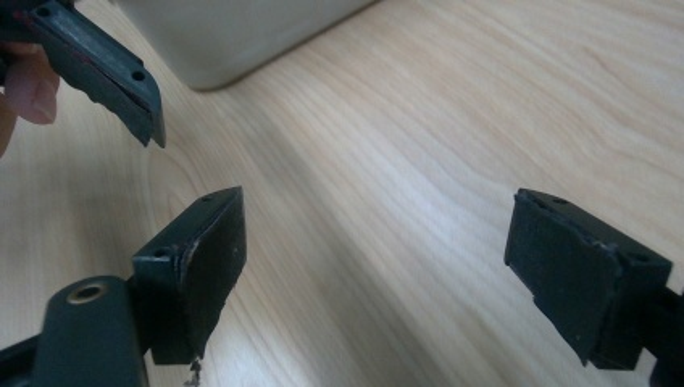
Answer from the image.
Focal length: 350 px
> Length of the straight line joining the point at column 407, row 42 and the point at column 592, row 257? Give it in centimeters. A rough figure will do. Spell it out.
Eighteen centimetres.
> Which of these two is further from the camera: the point at column 407, row 42, the point at column 349, row 295?
The point at column 407, row 42.
> Tell me the distance from the camera to the point at column 405, row 92. Give it in centimeters. A rough figure will do. Spell it out.
Nineteen centimetres.
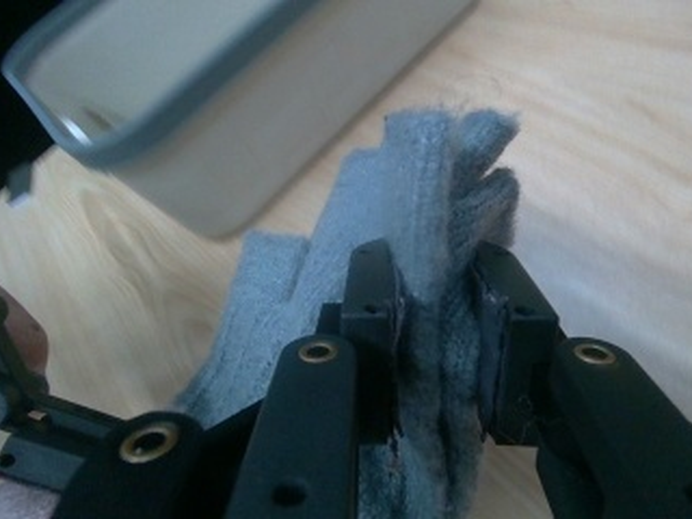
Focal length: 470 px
> Length of the straight line joining the point at column 684, row 401 and the point at column 604, row 98? Give it in centimeters. A rough figure will do. Spell it out.
Fifteen centimetres.
> Which of these two is further from the camera: the point at column 604, row 98, the point at column 126, row 325?
The point at column 126, row 325.
> Tell me the distance from the camera to the point at column 684, row 401. Give it in centimeters. A rough figure will do. Spell it out.
Fifteen centimetres.
